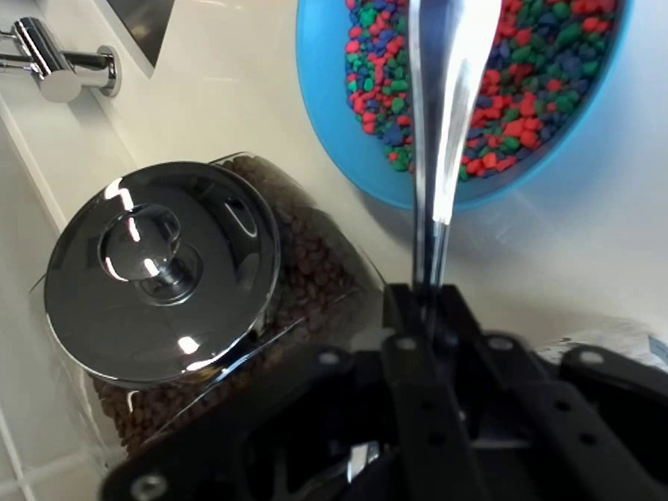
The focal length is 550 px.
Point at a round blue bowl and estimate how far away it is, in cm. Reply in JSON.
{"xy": [324, 98], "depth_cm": 31.7}
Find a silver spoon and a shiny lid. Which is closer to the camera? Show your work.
Silver spoon: pixel (439, 142), depth: about 13.5 cm
Shiny lid: pixel (227, 246), depth: about 29.0 cm
Depths: 13.5 < 29.0
Closer to the camera: silver spoon
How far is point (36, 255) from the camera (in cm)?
49.2
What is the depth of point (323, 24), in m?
0.312
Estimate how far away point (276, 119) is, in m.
0.434
